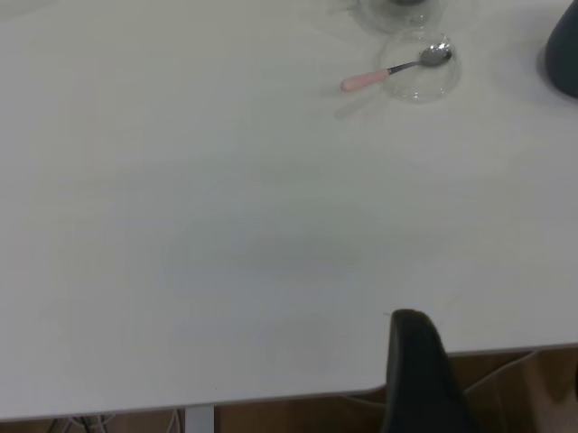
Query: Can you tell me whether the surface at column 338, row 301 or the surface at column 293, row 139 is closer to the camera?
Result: surface at column 338, row 301
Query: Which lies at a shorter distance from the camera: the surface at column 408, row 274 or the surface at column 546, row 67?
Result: surface at column 408, row 274
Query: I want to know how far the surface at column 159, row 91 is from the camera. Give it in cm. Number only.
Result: 57.2
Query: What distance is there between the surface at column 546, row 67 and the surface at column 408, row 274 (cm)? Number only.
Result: 27.3
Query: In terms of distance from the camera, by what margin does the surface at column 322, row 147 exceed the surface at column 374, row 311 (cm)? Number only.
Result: 7.4
